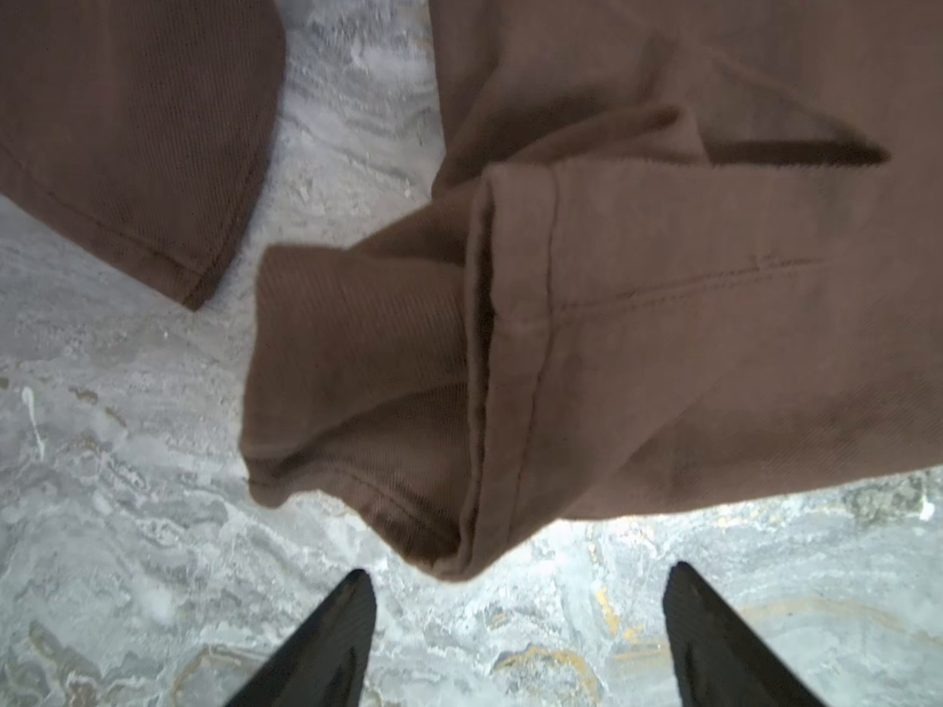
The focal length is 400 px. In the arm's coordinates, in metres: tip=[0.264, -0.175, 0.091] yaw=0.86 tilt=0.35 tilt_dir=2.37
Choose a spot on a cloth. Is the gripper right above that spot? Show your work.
Cloth: pixel (117, 88)
Where the gripper would land: (512, 526)
Offset right in the picture ≈ -0.140 m
Offset up in the picture ≈ 0.135 m
Picture right, in the arm's axes = (cos(yaw), sin(yaw)) = (cos(0.86), sin(0.86)) = (0.652, 0.758)
Picture up, in the arm's axes = (-sin(yaw), cos(yaw)) = (-0.758, 0.652)
Move = offset right × picture right + offset up × picture up = -0.140 × (0.652, 0.758) + 0.135 × (-0.758, 0.652) = (-0.194, -0.018) m
New position = tip + move = (0.264, -0.175) + (-0.194, -0.018) = (0.070, -0.193) m
Distance to move = √((-0.194)² + (-0.018)²) = 0.195 m
Lined up (within 0.02 m)? 0.195 ≥ 0.02, so no
